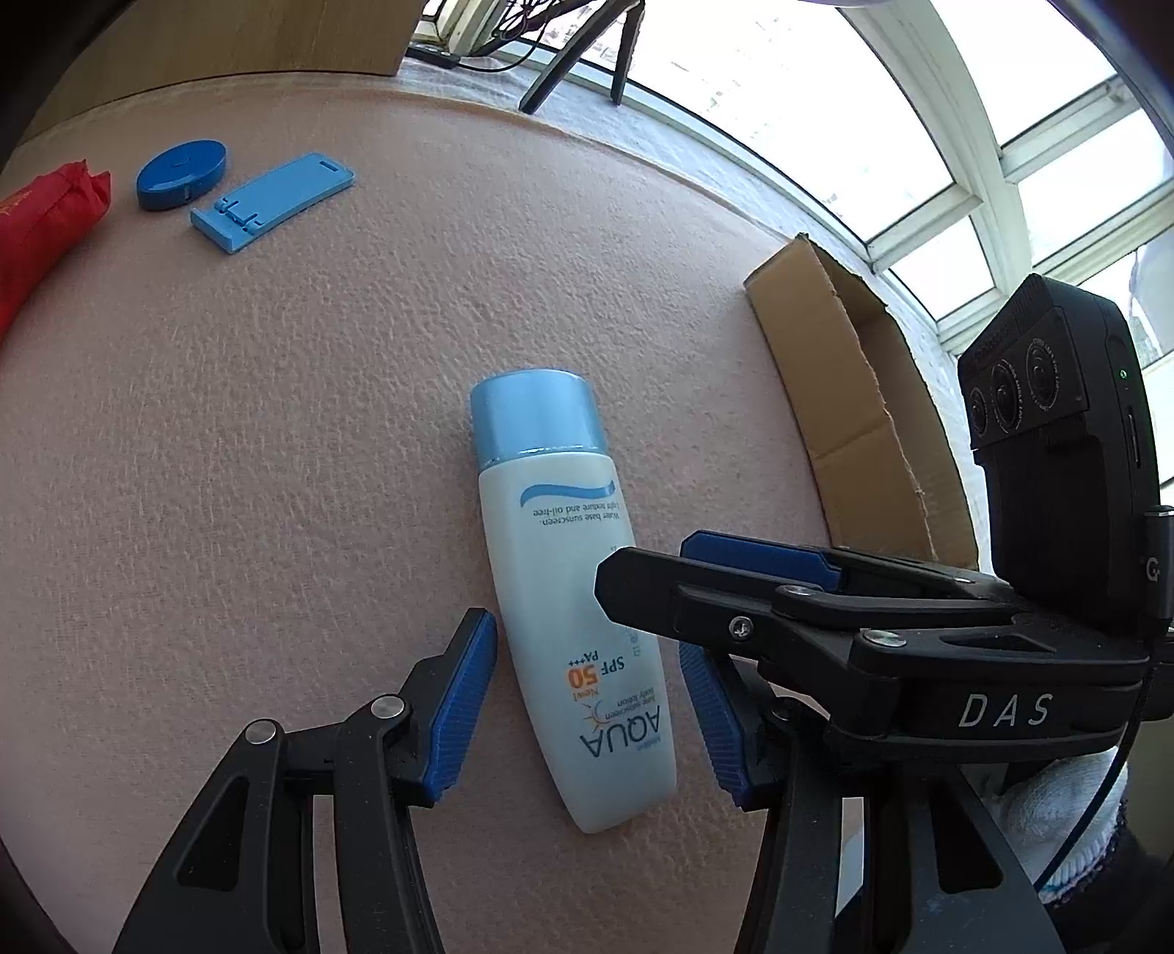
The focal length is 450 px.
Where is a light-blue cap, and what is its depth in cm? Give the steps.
Position in the image: (538, 418)
Opposite edges: (472, 424), (597, 407)
Size in pixels = √((597 - 472)² + (424 - 407)²) = 126 px
Real size ≈ 3.9 cm
Distance from the camera = focal length · real size / size in pixels = 450 · 3.9 / 126 = 13.9 cm
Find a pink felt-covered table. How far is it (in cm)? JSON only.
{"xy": [293, 439], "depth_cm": 11.6}
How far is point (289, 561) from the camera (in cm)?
10.6
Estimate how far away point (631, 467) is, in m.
0.181
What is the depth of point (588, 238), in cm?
22.4
